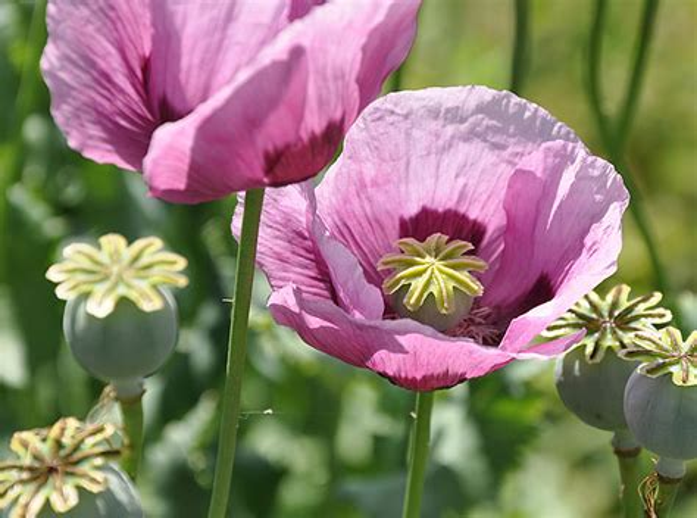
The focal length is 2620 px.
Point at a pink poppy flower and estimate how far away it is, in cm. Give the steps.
Location: (453, 199)
Edge pixels: (271, 284), (621, 181)
Apparent span = sqrt((621 - 271)^2 + (284 - 181)^2) = 365 px
True span: about 9.4 cm
Depth = focal length * true span / apparent span = 2620 * 9.4 / 365 = 67.5 cm
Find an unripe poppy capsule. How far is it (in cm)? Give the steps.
Location: (121, 339)
Edge pixels: (66, 339), (175, 337)
Apparent span = sqrt((175 - 66)^2 + (339 - 337)^2) = 109 px
True span: about 2.8 cm
Depth = focal length * true span / apparent span = 2620 * 2.8 / 109 = 67.3 cm
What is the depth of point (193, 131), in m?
0.588
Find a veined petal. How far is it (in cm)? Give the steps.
Location: (430, 169)
Edge pixels: (324, 220), (547, 114)
Apparent span = sqrt((547 - 324)^2 + (220 - 114)^2) = 247 px
True span: about 6.5 cm
Depth = focal length * true span / apparent span = 2620 * 6.5 / 247 = 68.9 cm
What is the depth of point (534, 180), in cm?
66.6
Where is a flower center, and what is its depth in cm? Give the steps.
Location: (433, 280)
Edge pixels: (378, 268), (483, 290)
Apparent span = sqrt((483 - 378)^2 + (290 - 268)^2) = 107 px
True span: about 2.7 cm
Depth = focal length * true span / apparent span = 2620 * 2.7 / 107 = 66.1 cm
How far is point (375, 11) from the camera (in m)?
0.588
